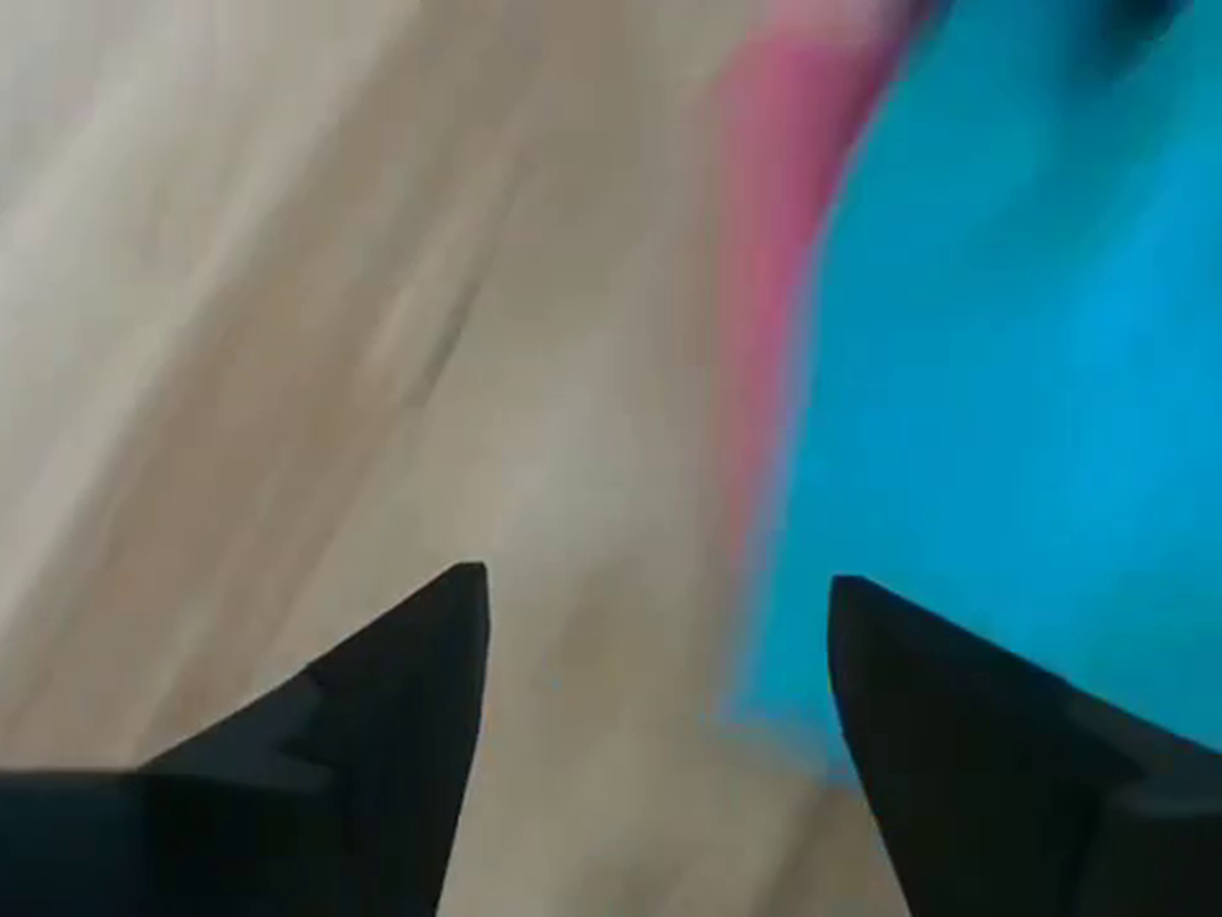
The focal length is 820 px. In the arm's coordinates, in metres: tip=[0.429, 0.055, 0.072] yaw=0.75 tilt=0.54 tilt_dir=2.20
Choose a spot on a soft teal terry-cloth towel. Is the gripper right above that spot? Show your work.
Soft teal terry-cloth towel: at (976, 475)
Spot straight below the gripper: (614, 604)
Gap right in the image: about 0.083 m
Gap up in the image: about 0.029 m
Image right, in the arm's axes = (cos(yaw), sin(yaw)) = (cos(0.75), sin(0.75)) = (0.732, 0.682)
Image up, in the arm's axes = (-sin(yaw), cos(yaw)) = (-0.682, 0.732)
Move = gap right * image right + gap up * image up = 0.083 * (0.732, 0.682) + 0.029 * (-0.682, 0.732) = (0.041, 0.078) m
Goal = tip + move = (0.429, 0.055) + (0.041, 0.078) = (0.470, 0.133) m
Distance to move = sqrt(0.041^2 + 0.078^2) = 0.088 m
Lined up (within 0.02 m)? 0.088 >= 0.02, so no
